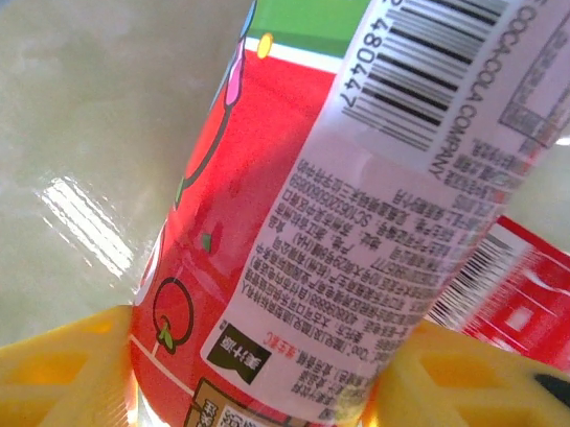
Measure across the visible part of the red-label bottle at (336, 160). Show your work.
Actual span: about 4.6 cm
Opposite edges: (210, 110), (494, 224)
Span in pixels = sqrt((494 - 210)^2 + (224 - 110)^2) = 306 px
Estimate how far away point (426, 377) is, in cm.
6.1
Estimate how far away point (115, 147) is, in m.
0.139
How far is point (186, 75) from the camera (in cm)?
13.5
